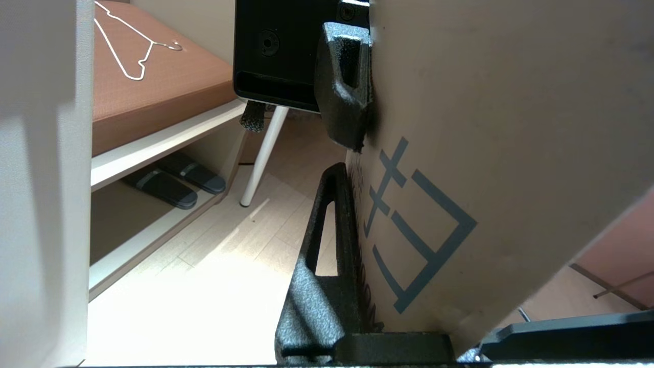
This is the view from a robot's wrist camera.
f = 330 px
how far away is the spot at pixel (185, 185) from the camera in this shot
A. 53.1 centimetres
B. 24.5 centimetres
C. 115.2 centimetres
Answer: C
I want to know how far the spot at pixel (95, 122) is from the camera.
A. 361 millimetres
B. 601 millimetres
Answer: B
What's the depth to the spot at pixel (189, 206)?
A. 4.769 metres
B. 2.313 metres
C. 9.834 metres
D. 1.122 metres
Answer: D
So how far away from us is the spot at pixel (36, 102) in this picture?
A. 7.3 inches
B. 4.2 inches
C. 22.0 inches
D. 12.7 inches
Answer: D
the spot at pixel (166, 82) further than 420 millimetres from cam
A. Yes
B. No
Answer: A
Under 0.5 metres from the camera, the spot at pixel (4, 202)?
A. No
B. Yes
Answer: B
